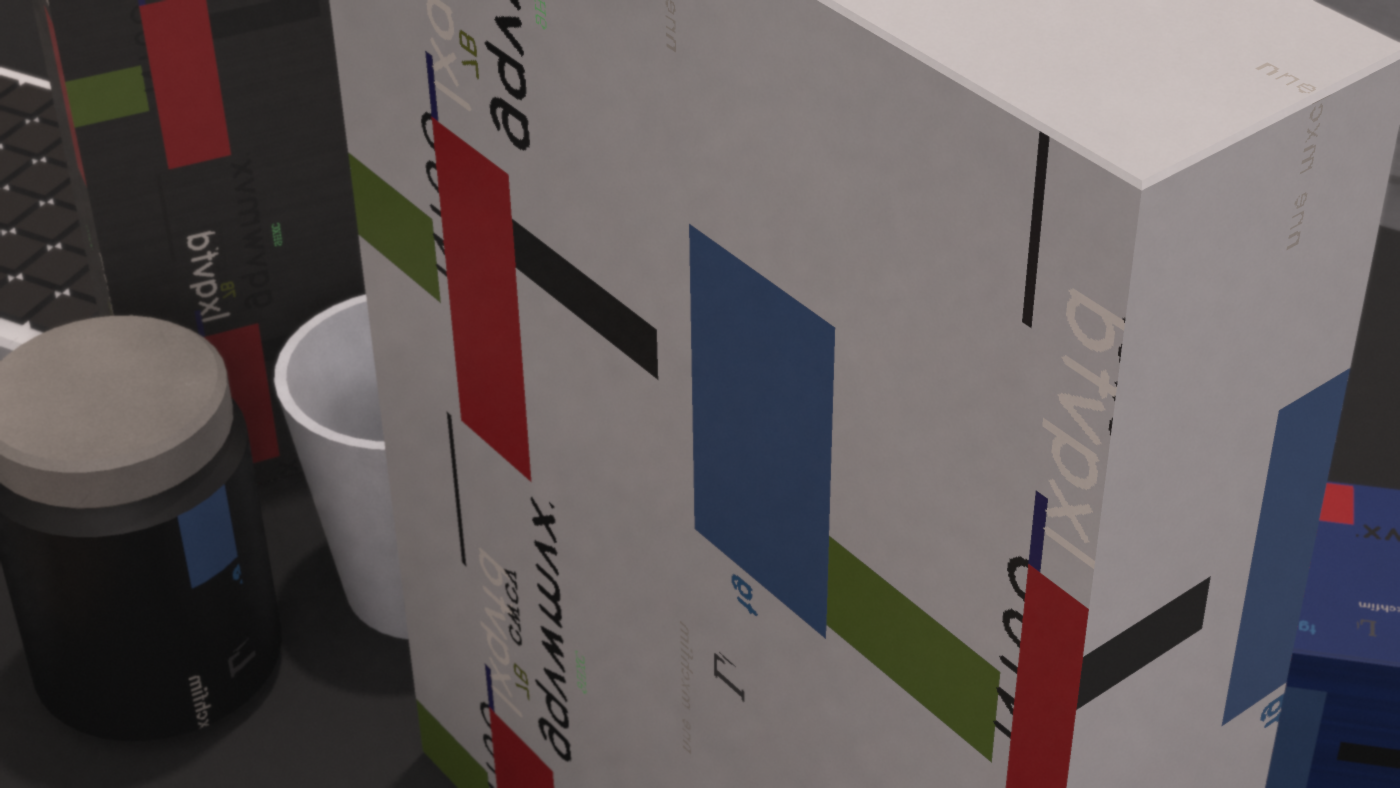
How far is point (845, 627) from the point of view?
0.41 m

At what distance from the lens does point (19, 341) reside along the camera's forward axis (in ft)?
2.39

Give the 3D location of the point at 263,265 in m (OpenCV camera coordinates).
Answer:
(-0.120, -0.035, 0.652)

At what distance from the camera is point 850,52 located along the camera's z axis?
34.2 cm

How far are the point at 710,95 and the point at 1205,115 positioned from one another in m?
0.09

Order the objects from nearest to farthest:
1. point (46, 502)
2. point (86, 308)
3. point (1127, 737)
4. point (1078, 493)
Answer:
point (1078, 493) < point (1127, 737) < point (46, 502) < point (86, 308)

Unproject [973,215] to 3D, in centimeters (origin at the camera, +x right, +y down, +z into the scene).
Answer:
(3.9, -2.5, 33.4)

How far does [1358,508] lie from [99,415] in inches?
12.00

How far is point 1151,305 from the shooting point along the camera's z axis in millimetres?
319

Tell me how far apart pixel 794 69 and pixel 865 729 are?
0.13 m

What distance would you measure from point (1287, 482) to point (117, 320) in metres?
0.33

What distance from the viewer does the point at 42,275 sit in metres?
0.75

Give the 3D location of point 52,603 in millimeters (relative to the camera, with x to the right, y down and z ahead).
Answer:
(-159, 52, 582)

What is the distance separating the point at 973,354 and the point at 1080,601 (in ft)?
0.13

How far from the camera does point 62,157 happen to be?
2.641 feet

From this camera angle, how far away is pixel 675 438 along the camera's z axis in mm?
432

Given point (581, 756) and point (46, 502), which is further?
point (46, 502)

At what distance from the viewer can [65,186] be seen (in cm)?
79.5

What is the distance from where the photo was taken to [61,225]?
773 millimetres

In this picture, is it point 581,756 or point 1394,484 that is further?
point 1394,484

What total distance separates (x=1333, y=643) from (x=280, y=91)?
0.988ft

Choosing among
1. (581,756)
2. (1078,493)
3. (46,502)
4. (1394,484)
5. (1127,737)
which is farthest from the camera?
(1394,484)

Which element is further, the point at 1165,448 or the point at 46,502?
the point at 46,502
